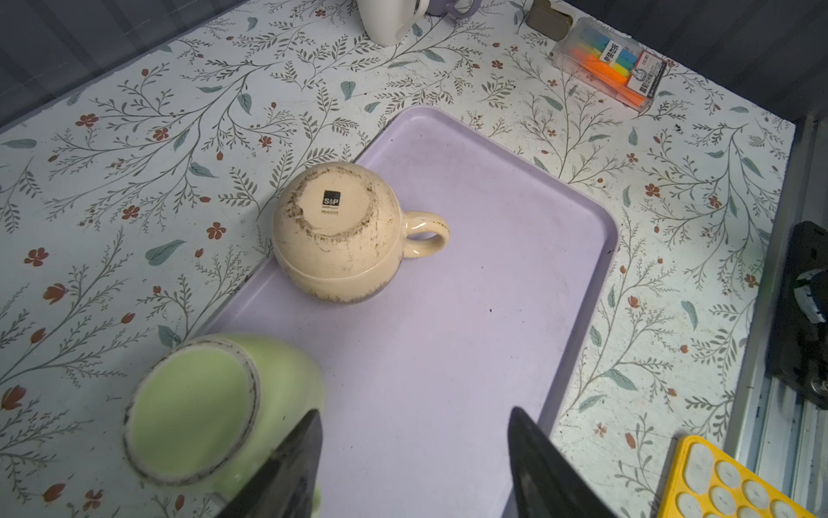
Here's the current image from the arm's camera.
the beige mug located at (337, 229) position wrt fingertips (inches; positive means right and up and forward) = -1.9, 0.8, 4.5
distance, fingertips to the lavender tray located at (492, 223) (inches) = 9.5
the green mug located at (201, 403) left-right offset from the fingertips (inches; positive means right) = -3.9
the green mug located at (201, 403) forward separation from the fingertips along the gripper's pointing direction (inches) = 1.3
